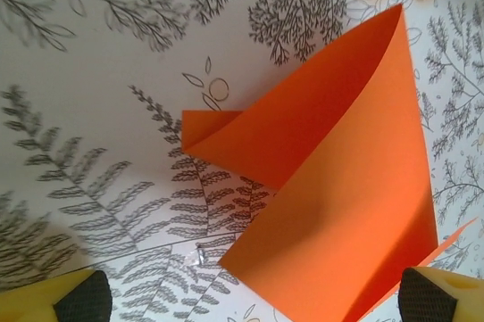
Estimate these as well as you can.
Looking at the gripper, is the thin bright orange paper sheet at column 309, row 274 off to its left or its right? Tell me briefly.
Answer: Right!
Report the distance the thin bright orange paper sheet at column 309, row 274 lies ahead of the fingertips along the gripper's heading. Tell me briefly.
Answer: Around 1.7cm forward.
